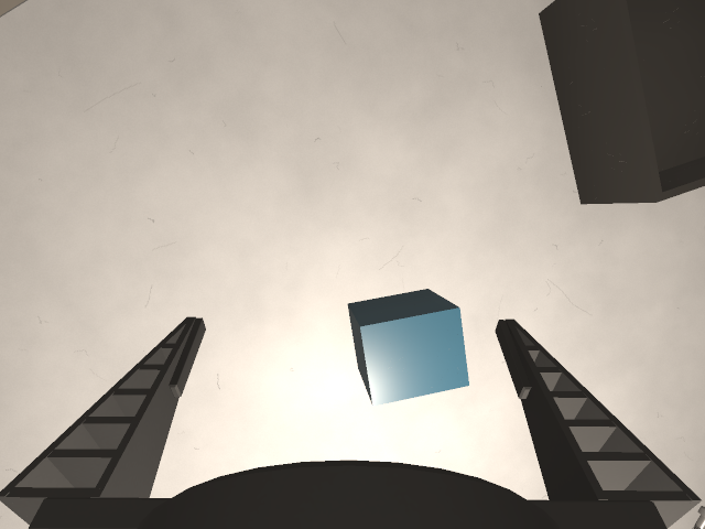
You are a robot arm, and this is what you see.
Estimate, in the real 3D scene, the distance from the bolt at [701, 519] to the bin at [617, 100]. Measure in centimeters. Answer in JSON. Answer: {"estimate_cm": 33.3}
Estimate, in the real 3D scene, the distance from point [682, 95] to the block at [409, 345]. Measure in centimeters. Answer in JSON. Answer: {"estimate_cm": 25.8}
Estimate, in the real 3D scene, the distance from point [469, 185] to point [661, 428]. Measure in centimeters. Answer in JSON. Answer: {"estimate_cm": 24.3}
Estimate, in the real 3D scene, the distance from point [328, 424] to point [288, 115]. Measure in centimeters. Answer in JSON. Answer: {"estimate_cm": 20.4}
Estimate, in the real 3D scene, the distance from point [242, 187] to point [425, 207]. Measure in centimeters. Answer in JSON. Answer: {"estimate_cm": 11.7}
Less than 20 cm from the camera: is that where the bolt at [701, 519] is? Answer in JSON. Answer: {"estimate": false}
